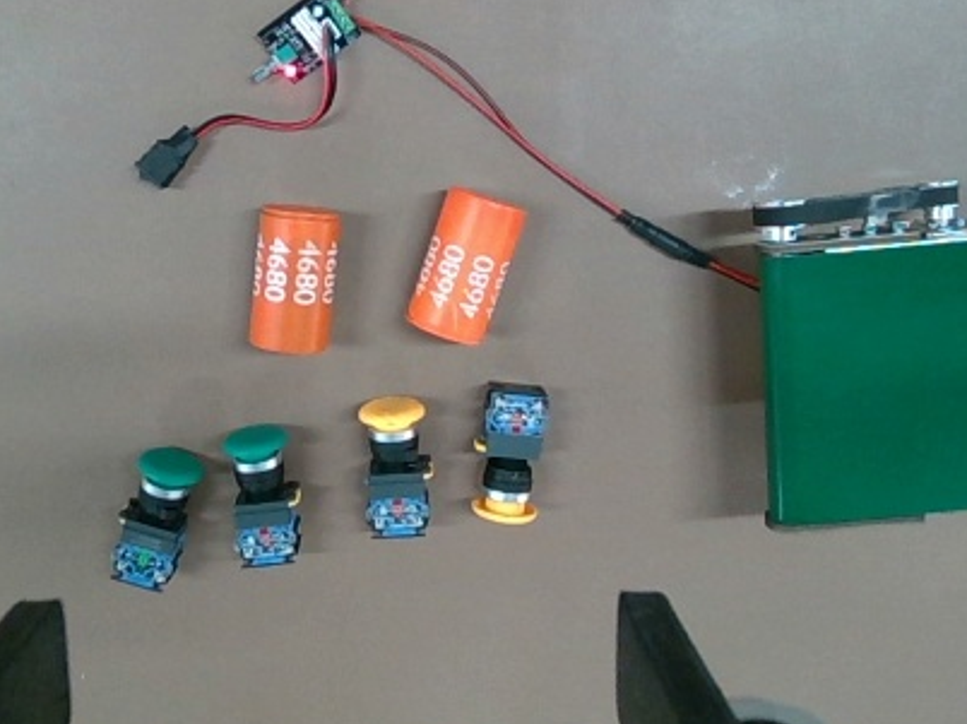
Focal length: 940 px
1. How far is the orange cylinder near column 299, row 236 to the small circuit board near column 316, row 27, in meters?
0.119
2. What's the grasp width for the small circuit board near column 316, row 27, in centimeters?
3.4
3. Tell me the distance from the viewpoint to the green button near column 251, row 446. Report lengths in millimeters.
541
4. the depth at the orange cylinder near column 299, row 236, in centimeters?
50.9
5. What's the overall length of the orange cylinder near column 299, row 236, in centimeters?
8.2
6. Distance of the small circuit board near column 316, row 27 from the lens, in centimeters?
52.3
